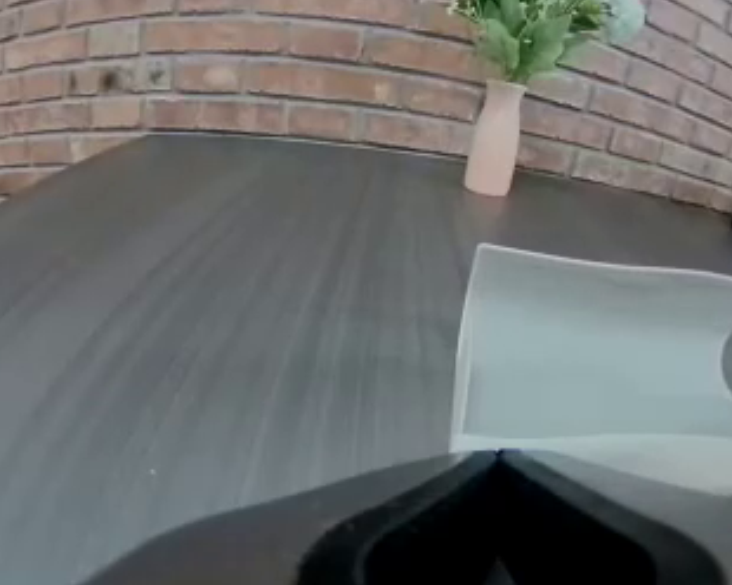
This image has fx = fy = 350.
Work out how far the point at [329, 199] is from the camera's viewpoint.
[a] 13.1 inches
[b] 23.5 inches
a
Which is closer to the camera if you compare the point at [367, 166] and the point at [565, 5]?
[a] the point at [565, 5]
[b] the point at [367, 166]
a
depth of the point at [560, 232]
[a] 12.1 inches
[b] 5.9 inches
a
Is it the point at [433, 293] or the point at [383, 355] that's farther from the camera?
[a] the point at [433, 293]
[b] the point at [383, 355]
a
Can you tell how far the point at [289, 71] is from the camera?
[a] 10.0 inches
[b] 36.9 inches
[c] 19.2 inches
[d] 70.7 inches
c
If I drew a straight line from the point at [289, 71] to the point at [329, 199], how long would it be?
[a] 20.1 inches
[b] 11.5 inches
[c] 6.6 inches
[d] 3.8 inches
b
